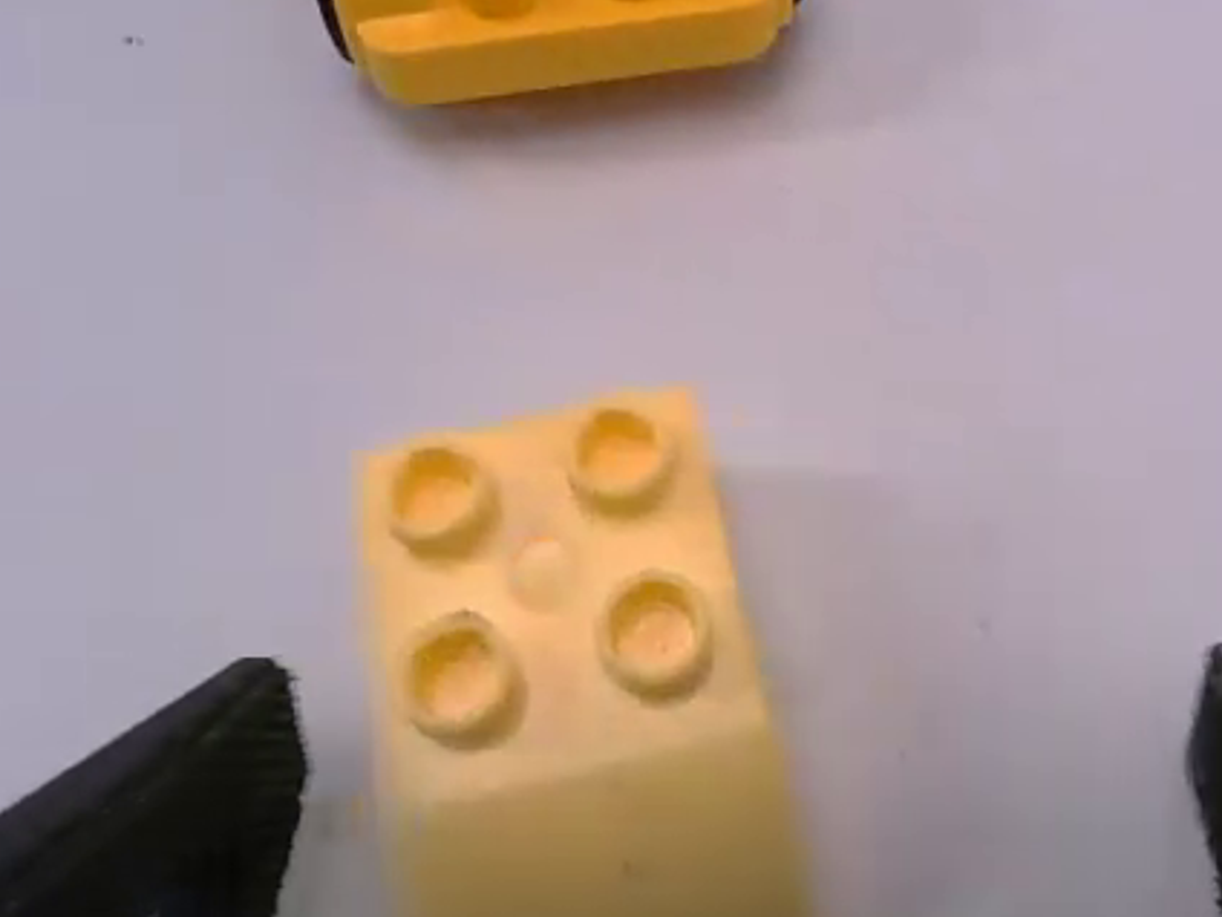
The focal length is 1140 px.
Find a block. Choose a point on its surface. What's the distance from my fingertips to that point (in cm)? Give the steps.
Where the fingertips would meet: pixel (743, 716), depth ~ 9.5 cm
Block: pixel (566, 679), depth ~ 9.0 cm
Forward = object depth - fingertip depth = 9.0 - 9.5 = -0.5 cm
Right of the fingertips ~ -1.4 cm
Down from the fingertips ~ -0.5 cm
Total distance = sqrt(forward**2 + right**2 + down**2) = sqrt((-0.5)**2 + (-1.4)**2 + (-0.5)**2) = 1.6 cm
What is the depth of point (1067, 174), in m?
0.146
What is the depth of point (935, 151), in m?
0.148
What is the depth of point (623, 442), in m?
0.103
